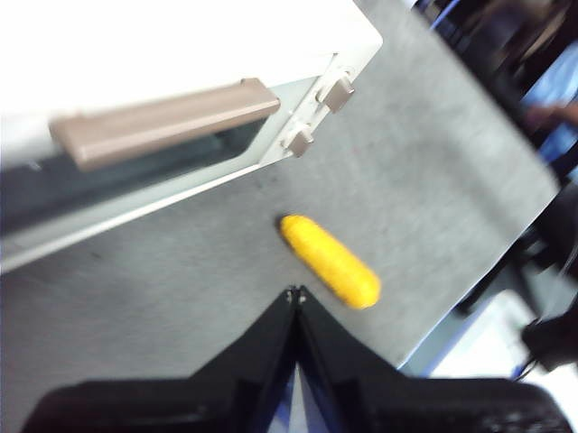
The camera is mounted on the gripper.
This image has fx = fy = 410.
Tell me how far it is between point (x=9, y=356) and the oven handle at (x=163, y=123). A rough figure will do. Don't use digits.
Twenty-two centimetres.
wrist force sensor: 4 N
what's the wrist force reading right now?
4 N
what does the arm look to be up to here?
probably reaching for an object on the grey surface
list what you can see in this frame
white appliance with a handle and knobs, yellow object, grey surface, black gripper
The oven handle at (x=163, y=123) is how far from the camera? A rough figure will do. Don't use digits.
Twenty-two centimetres.
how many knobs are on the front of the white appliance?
two
